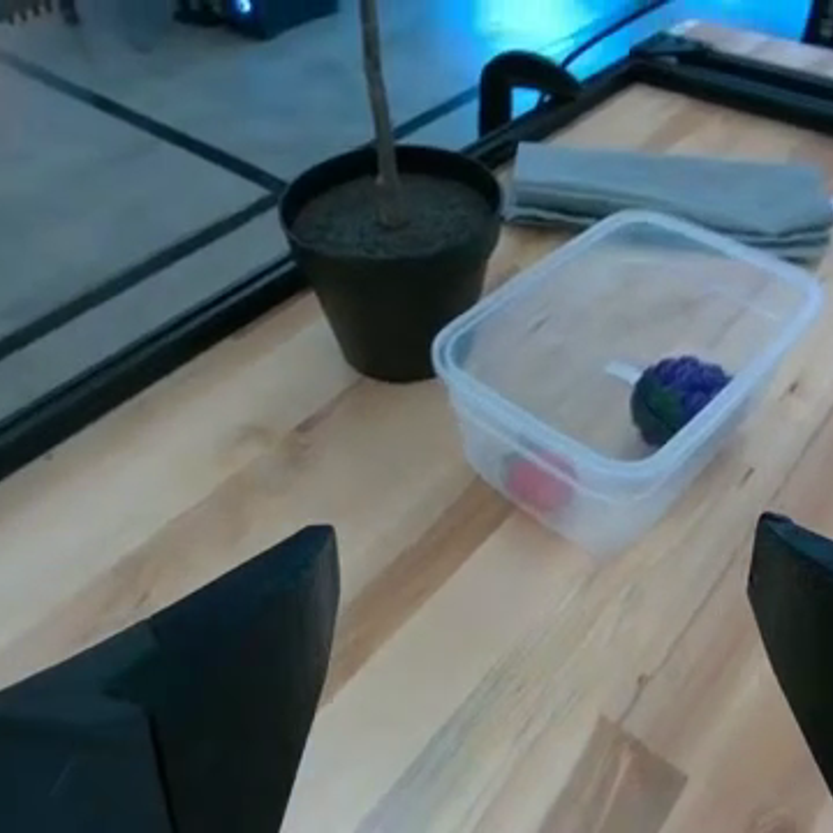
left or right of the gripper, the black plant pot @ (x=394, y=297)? That's left.
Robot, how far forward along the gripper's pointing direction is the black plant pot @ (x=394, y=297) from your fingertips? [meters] Around 0.29 meters forward.
